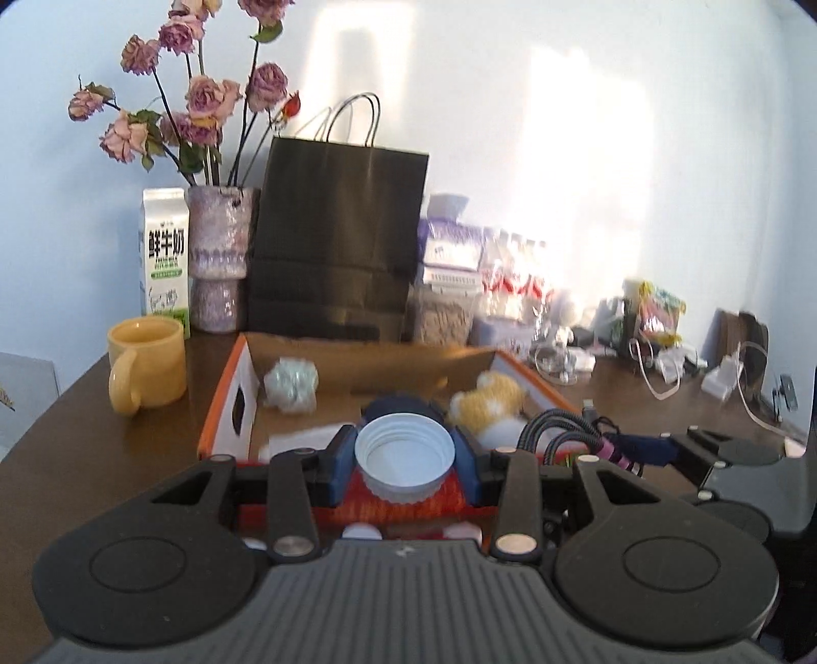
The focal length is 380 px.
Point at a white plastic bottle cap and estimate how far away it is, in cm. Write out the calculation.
Pixel: (405, 456)
Opposite edges: (360, 470), (453, 442)
Apparent size = √((453 - 360)² + (470 - 442)²) = 97 px
Physical size ≈ 3.4 cm
Distance from the camera = focal length × physical size / apparent size = 380 × 3.4 / 97 = 13.3 cm
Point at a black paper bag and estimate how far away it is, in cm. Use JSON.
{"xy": [337, 245], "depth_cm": 57.8}
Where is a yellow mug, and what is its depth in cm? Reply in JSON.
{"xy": [146, 360], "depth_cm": 32.7}
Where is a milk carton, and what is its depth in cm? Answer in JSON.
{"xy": [164, 256], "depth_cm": 47.0}
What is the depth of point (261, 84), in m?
0.394
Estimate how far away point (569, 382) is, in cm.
61.5
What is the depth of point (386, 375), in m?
0.470
